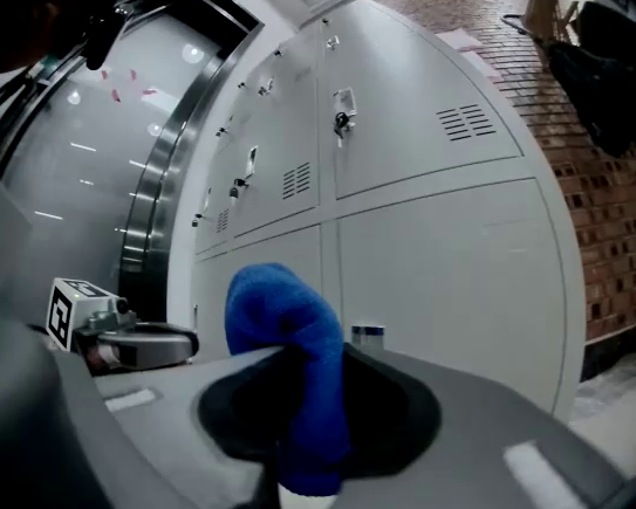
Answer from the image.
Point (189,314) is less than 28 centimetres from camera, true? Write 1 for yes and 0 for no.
0

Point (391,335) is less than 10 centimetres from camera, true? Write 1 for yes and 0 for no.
0

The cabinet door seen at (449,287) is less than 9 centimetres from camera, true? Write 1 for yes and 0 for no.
0

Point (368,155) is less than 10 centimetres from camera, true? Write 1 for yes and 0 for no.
0

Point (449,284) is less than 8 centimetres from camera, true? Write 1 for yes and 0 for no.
0

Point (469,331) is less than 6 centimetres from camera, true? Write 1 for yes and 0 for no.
0

